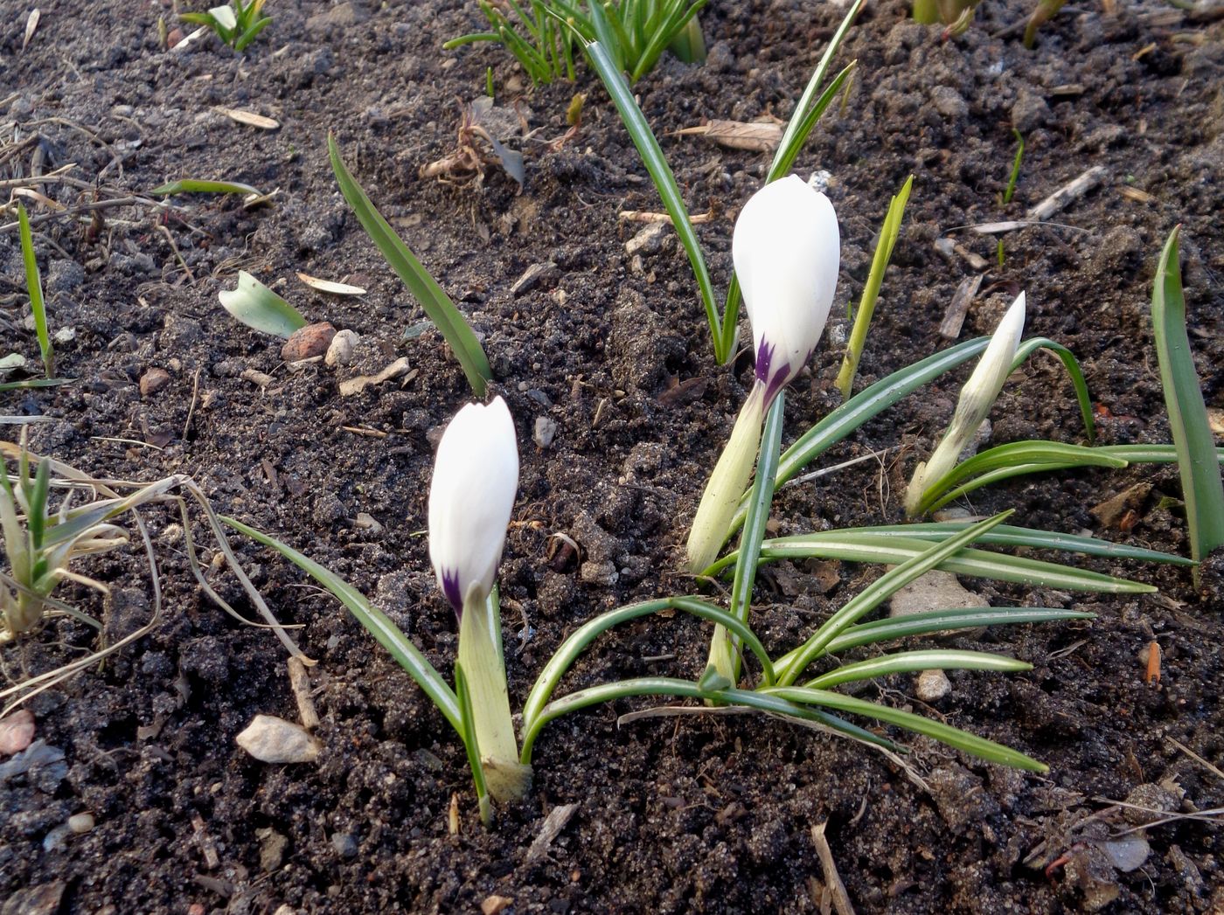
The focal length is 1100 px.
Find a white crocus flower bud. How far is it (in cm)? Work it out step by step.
Location: (474, 570)
Endpoints: (470, 405), (485, 816)
Size in the image = sqrt((485 - 470)^2 + (816 - 405)^2) = 411 px
Real size ≈ 8.7 cm
Distance = focal length * real size / size in the image = 1100 * 8.7 / 411 = 23.3 cm
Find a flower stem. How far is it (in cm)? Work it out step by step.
Location: (491, 696)
Endpoints: (474, 588), (508, 799)
Size in the image = sqrt((508 - 474)^2 + (799 - 588)^2) = 214 px
Real size ≈ 4.9 cm
Distance = focal length * real size / size in the image = 1100 * 4.9 / 214 = 25.2 cm
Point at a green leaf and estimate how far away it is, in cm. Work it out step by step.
Location: (955, 563)
Endpoints: (719, 559), (1153, 588)
Size in the image = sqrt((1153 - 719)^2 + (588 - 559)^2) = 435 px
Real size ≈ 11.2 cm
Distance = focal length * real size / size in the image = 1100 * 11.2 / 435 = 28.3 cm
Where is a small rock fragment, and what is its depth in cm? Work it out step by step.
Location: (278, 740)
Endpoints: (239, 734), (318, 749)
Size in the image = sqrt((318 - 239)^2 + (749 - 734)^2) = 80 px
Real size ≈ 2.0 cm
Distance = focal length * real size / size in the image = 1100 * 2.0 / 80 = 27.5 cm
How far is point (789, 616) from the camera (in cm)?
30.6
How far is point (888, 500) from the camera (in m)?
0.36
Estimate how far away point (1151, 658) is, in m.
0.30
